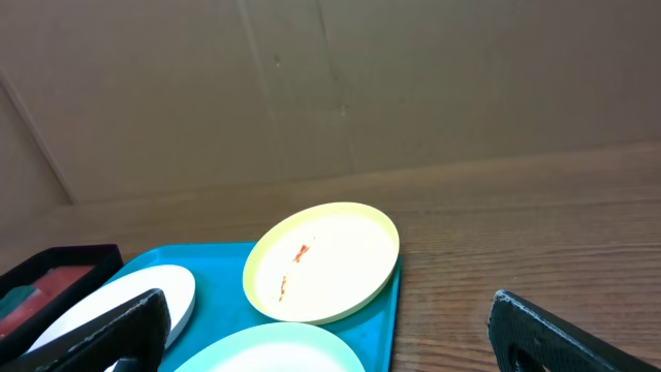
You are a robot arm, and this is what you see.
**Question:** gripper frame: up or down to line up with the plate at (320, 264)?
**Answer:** down

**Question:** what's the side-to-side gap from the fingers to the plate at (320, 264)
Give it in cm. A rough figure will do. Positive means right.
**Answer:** -1

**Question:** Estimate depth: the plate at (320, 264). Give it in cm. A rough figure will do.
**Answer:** 40

